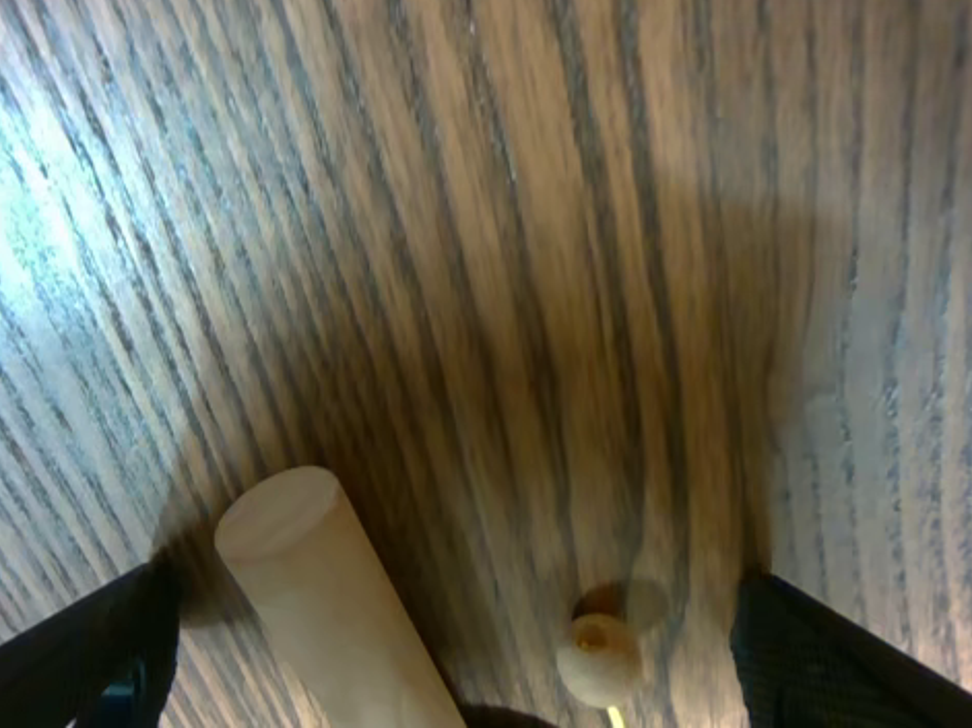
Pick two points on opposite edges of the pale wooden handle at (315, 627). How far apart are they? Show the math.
Physical size ≈ 1.6 cm
Edges: (274, 649), (391, 588)
Size in pixels = √((391 - 274)² + (649 - 588)²) = 132 px
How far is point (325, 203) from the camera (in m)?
0.073
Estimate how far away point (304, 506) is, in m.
0.076
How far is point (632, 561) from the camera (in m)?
0.092
